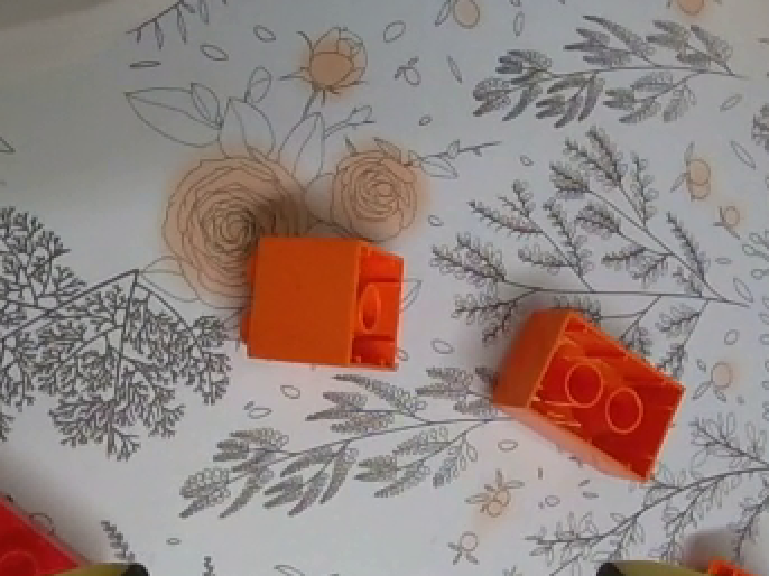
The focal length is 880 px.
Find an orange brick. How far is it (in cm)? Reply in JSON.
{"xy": [328, 294], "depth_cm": 21.5}
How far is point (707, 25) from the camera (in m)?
0.301
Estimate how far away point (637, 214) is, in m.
0.285
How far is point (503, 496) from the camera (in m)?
0.261
